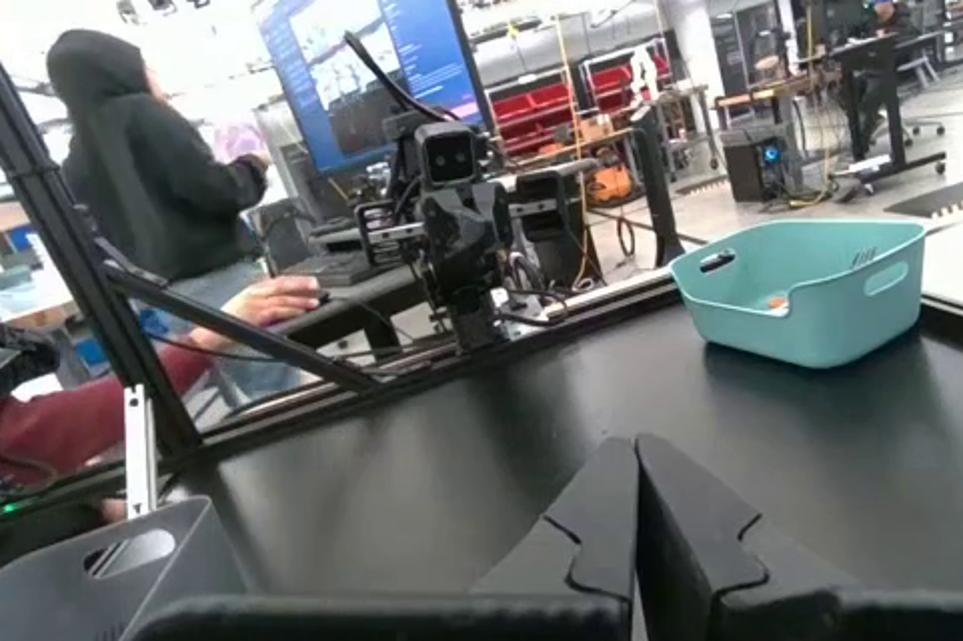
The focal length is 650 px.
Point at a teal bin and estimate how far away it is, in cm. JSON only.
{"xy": [799, 289], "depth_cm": 48.3}
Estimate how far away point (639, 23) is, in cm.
413.0
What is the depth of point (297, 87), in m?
1.669
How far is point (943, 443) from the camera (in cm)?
38.6
